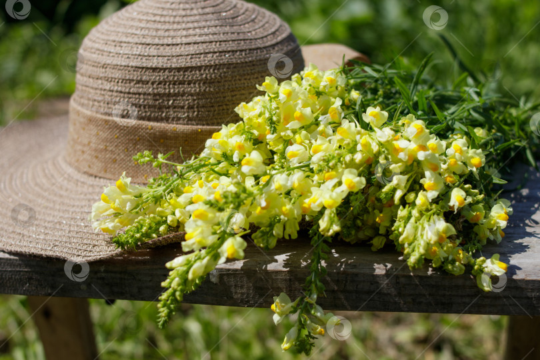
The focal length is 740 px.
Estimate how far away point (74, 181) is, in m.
0.645
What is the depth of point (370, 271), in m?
0.507
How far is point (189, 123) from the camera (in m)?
0.601
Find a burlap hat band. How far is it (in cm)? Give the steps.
Pixel: (125, 143)
Opposite edges: (68, 143), (220, 128)
Apparent span = √((220 - 68)² + (143 - 128)²) = 153 px
True span ≈ 12.9 cm
Depth = focal length · true span / apparent span = 740 · 12.9 / 153 = 62.4 cm
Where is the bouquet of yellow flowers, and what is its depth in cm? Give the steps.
Pixel: (331, 181)
Opposite edges: (95, 225), (528, 145)
Apparent span = √((528 - 95)² + (225 - 145)²) = 440 px
True span ≈ 29.6 cm
Depth = focal length · true span / apparent span = 740 · 29.6 / 440 = 49.8 cm
